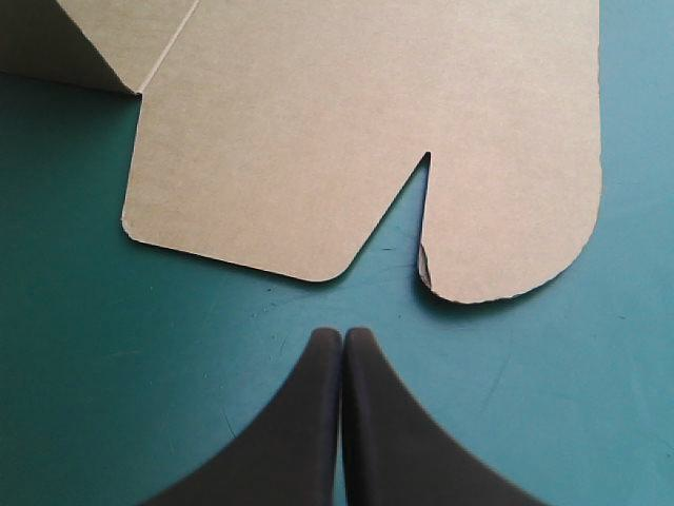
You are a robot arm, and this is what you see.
Query: How far back from the lens is the point at (494, 347)? Answer in cm.
Result: around 24.8cm
Query: Distance of the point at (138, 188) from the lens? Answer in cm.
Result: around 27.7cm
Query: Measure how far the point at (377, 350) and the point at (138, 188) are from each other. Answer in cm.
Result: around 21.0cm
Query: Work out how far the point at (145, 337) is from the camera's viewpoint. Answer in cm.
Result: around 24.0cm
Query: Less than 20cm between the lens and the point at (68, 247)? True or false?
Result: false
Query: Give me the depth of the point at (377, 350). Answer in cm.
Result: around 10.6cm
